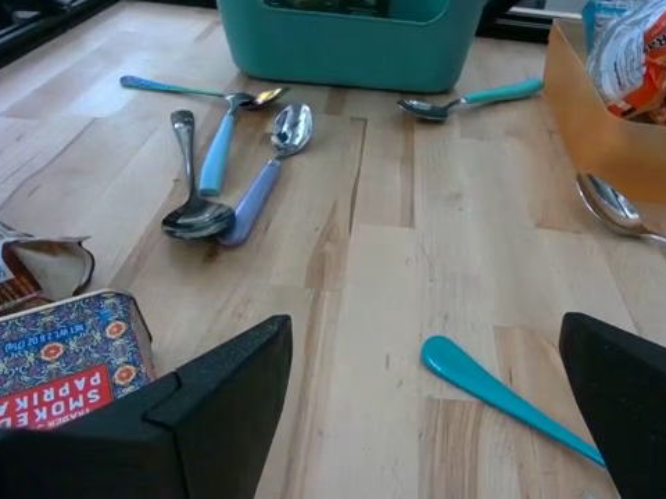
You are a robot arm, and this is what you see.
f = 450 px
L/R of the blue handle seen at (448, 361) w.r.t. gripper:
right
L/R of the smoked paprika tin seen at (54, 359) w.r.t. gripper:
left
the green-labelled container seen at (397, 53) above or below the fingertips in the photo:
above
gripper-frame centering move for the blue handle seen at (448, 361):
0.8 inches to the right, 3.0 inches down
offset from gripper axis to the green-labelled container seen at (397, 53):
0.1 inches to the left, 3.6 inches up
